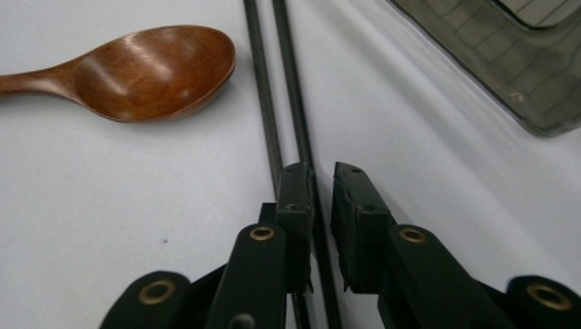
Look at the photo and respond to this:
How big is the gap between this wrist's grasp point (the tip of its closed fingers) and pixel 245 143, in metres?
0.031

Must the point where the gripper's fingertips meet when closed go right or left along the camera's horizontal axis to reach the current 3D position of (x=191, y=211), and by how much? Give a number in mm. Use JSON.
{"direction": "left", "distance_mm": 46}

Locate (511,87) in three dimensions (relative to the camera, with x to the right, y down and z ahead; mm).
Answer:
(88, -31, 118)

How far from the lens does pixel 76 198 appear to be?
11.4 cm

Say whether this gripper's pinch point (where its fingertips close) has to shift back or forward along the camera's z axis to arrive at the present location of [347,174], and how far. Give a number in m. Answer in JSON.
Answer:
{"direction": "back", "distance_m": 0.028}

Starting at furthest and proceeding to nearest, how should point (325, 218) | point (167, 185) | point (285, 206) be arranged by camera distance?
point (167, 185)
point (325, 218)
point (285, 206)

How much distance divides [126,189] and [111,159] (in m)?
0.015

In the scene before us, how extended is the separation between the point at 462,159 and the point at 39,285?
6.46 inches

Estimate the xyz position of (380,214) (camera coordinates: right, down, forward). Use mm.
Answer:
(20, 11, 67)

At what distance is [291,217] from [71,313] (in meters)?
0.093

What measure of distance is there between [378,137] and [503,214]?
54 mm

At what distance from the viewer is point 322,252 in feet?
0.302

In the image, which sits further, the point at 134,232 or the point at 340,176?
the point at 134,232

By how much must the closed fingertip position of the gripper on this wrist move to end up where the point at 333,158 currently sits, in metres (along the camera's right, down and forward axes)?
(0.008, -0.009, 0.003)

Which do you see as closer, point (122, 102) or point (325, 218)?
point (325, 218)

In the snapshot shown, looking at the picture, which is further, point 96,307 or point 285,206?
point 96,307

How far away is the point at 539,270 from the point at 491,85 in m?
0.072

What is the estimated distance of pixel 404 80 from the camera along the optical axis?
4.93 inches

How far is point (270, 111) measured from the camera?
0.401 feet

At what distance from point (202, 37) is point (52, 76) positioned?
6.0cm

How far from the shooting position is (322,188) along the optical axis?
3.80 inches

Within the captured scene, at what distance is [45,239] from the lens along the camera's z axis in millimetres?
110

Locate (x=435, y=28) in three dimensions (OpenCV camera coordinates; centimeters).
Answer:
(6.2, -5.8, 12.6)

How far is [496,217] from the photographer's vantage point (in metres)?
0.110

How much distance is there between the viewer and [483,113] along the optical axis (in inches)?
4.76

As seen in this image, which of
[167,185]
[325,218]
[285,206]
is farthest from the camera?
[167,185]

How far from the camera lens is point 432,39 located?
5.10 inches
